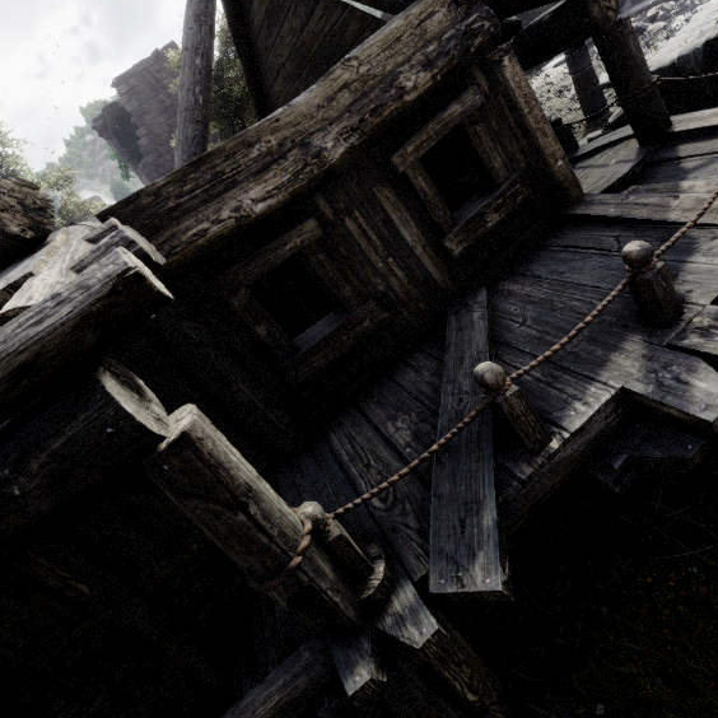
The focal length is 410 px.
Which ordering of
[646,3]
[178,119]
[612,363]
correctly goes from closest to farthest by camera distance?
[612,363], [178,119], [646,3]

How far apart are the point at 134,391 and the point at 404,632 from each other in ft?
7.17

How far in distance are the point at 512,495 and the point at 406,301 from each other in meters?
2.62

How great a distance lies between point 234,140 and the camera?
3.84m

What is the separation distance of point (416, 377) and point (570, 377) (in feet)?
5.27

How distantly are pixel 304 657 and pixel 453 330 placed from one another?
10.8ft

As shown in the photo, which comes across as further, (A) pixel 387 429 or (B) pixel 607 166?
(B) pixel 607 166

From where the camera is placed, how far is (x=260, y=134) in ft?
12.8

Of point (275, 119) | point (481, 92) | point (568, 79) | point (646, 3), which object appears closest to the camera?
point (275, 119)

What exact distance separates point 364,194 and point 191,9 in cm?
480

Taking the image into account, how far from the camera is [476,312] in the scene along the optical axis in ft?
15.1

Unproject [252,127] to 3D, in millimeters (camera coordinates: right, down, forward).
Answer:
(-1033, -2252, 3864)

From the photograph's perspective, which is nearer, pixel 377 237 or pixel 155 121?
pixel 377 237

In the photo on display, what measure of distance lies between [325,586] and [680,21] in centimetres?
2138

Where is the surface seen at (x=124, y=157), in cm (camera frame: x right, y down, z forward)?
(-1459, -1256, 2471)

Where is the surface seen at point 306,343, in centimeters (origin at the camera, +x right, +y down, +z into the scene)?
(-61, -19, 470)

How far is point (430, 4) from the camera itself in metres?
4.16

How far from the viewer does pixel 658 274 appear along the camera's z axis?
308cm

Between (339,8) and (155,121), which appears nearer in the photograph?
(339,8)

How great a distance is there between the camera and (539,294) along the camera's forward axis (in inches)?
177

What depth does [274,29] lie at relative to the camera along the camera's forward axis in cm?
715

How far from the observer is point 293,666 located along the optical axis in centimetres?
283

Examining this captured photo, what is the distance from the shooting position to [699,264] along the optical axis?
11.8ft
